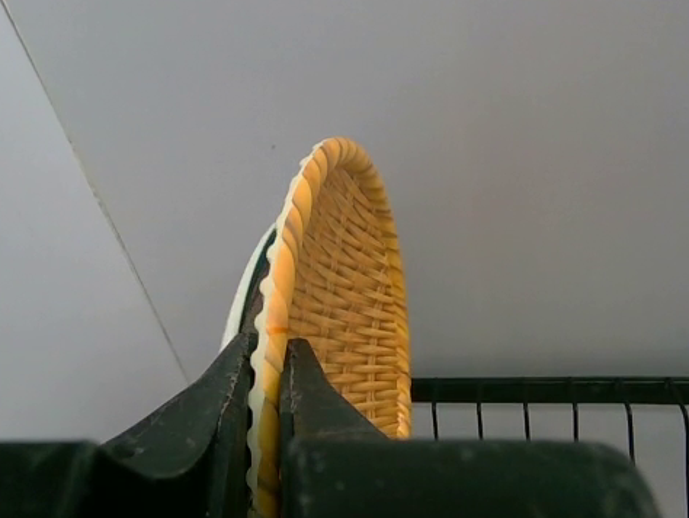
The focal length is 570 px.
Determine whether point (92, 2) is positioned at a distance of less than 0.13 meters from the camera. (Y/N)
N.
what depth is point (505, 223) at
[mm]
In camera coordinates, point (505, 223) has a depth of 276 millimeters.
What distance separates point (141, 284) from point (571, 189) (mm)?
The Euclidean distance from point (141, 284) to point (571, 189) measures 235 millimeters.
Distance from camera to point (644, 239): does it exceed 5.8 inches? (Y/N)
Y.
